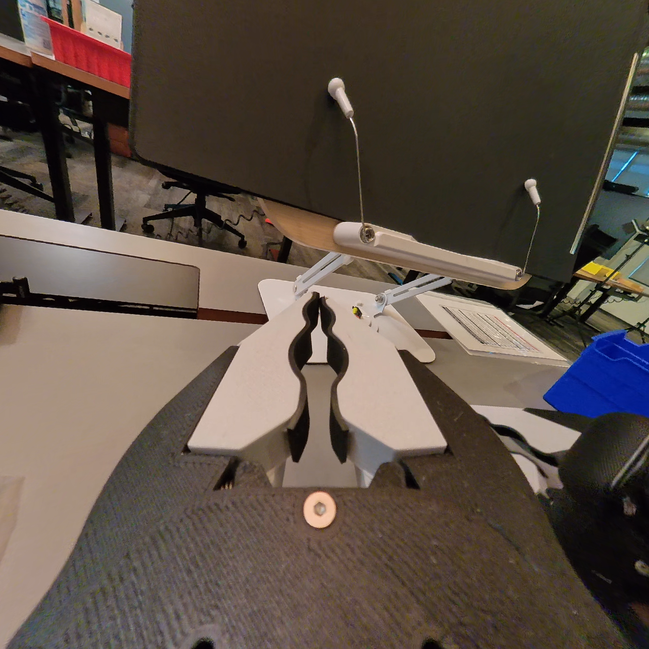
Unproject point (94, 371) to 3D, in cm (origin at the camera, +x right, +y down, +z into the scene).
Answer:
(-16.2, 3.3, 19.1)

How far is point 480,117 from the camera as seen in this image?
0.23 m

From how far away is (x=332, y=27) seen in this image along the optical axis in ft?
0.53

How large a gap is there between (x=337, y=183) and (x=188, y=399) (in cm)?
16.6

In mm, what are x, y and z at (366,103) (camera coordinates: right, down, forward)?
(28, -146, 180)

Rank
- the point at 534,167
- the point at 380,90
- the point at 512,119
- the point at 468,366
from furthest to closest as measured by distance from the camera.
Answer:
the point at 468,366 > the point at 534,167 > the point at 512,119 > the point at 380,90

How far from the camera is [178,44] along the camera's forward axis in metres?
0.13

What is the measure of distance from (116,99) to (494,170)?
1.47 meters

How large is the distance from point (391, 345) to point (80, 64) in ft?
5.11

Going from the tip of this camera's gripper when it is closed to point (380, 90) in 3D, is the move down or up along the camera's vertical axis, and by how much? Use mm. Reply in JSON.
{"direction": "up", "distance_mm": 142}

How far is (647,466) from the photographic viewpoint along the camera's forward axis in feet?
0.31

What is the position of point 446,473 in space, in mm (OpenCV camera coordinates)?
(27, 33, 60)

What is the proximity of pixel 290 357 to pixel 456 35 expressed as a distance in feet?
0.88

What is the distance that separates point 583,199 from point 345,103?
1.086ft

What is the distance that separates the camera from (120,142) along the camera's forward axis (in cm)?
290.5

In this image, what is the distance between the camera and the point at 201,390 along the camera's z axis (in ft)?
0.26

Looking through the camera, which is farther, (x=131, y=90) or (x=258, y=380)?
(x=131, y=90)

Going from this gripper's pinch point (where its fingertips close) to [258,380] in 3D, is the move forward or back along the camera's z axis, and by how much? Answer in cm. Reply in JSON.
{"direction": "back", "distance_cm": 6.9}

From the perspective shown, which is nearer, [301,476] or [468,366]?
[301,476]

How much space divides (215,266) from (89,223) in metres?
1.91

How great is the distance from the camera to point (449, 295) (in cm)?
62.8

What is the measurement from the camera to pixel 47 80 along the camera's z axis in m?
1.06

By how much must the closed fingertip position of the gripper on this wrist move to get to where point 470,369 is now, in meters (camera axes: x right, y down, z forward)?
(0.204, 0.078, 0.228)

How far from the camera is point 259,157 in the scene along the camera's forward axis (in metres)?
0.16

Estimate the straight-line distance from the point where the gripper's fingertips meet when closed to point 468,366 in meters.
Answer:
0.32

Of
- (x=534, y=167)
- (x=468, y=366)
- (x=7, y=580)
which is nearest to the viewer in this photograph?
(x=7, y=580)

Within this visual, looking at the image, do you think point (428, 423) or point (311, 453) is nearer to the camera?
point (428, 423)
